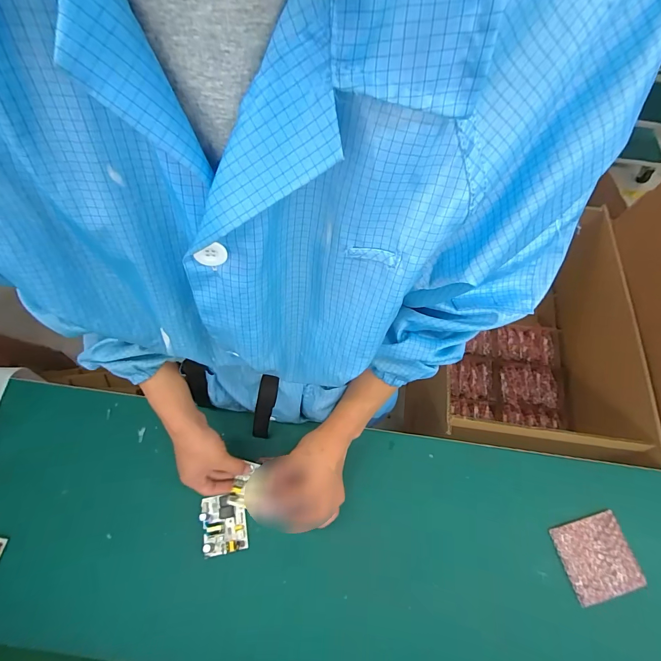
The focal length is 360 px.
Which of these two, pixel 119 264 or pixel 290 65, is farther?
pixel 119 264

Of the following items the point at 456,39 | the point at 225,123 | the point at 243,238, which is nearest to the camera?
the point at 456,39

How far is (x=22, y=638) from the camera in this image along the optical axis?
1.564 feet

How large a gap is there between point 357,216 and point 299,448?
36.7 centimetres

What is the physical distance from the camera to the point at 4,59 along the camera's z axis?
0.159 m

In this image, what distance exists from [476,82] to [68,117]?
197 mm

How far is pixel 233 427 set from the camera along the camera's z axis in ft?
1.939

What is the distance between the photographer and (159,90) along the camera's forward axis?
0.508ft

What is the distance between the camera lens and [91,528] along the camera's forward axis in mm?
543

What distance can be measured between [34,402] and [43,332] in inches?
49.99

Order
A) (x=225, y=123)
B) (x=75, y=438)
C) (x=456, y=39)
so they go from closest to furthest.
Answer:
(x=456, y=39) < (x=225, y=123) < (x=75, y=438)

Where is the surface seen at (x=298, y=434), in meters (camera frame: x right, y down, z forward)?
(-0.055, 0.177, 0.599)

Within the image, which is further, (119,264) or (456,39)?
(119,264)

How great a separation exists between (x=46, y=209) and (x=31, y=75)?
8.4cm

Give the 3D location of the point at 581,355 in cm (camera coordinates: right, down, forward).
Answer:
(63.7, 6.5, 90.0)

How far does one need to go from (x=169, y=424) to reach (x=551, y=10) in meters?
0.475

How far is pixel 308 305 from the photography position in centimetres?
29.6

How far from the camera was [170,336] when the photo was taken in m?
0.309

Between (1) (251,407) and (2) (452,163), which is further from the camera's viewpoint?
(1) (251,407)

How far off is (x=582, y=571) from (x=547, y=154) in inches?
24.70

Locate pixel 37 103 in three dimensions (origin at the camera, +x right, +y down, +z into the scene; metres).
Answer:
(-0.142, -0.110, 0.175)

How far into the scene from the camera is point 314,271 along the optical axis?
0.875 feet

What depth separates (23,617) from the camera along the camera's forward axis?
1.584ft
